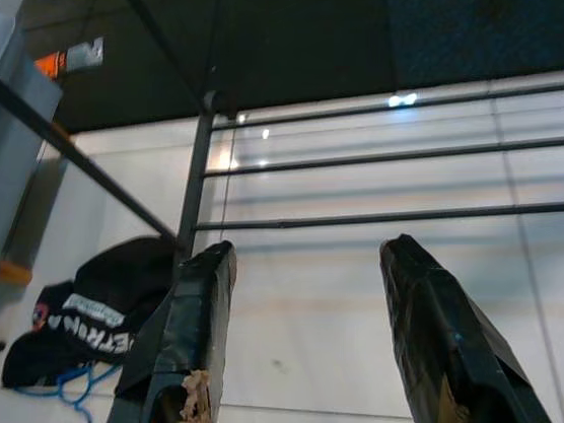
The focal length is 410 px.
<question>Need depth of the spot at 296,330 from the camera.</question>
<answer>66.8 cm</answer>
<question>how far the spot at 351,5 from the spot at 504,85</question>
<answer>38.4 cm</answer>
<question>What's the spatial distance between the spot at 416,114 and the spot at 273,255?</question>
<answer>38.4 cm</answer>
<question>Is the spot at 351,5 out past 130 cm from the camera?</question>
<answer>no</answer>
